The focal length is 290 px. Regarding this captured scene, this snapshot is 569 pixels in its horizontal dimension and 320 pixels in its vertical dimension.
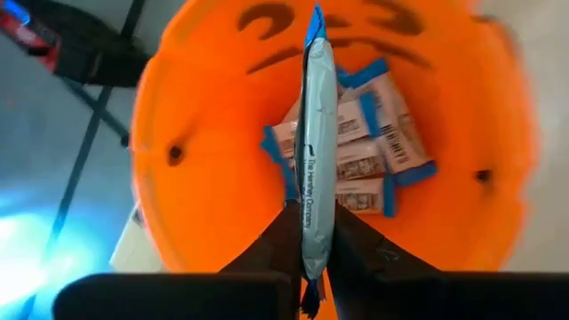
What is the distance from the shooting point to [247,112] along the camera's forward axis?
22.6 centimetres

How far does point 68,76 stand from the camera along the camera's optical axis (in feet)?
3.395

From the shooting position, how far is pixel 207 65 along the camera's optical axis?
0.164m

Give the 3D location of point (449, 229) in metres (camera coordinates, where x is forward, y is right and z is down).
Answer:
(0.139, 0.079, 0.032)

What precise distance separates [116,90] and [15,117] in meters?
0.953

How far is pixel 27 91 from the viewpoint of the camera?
1.745 m

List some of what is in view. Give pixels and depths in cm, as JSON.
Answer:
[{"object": "blue-and-white candy", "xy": [316, 151], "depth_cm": 7.8}, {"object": "orange bucket", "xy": [223, 133], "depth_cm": 21.0}]

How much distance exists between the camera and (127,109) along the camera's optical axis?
4.762ft

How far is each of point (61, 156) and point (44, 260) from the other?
0.815 meters

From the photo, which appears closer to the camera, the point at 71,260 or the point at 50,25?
the point at 50,25

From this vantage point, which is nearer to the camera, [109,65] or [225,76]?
[225,76]

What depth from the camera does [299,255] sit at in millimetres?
74

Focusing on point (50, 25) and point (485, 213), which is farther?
point (50, 25)

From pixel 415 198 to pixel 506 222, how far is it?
0.109 metres

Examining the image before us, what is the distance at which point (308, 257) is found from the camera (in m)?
0.081

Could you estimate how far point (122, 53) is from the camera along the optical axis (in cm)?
117.5

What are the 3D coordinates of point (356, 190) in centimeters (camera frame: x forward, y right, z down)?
(23.2, 5.6, 2.2)

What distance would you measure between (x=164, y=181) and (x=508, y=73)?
6.68 inches
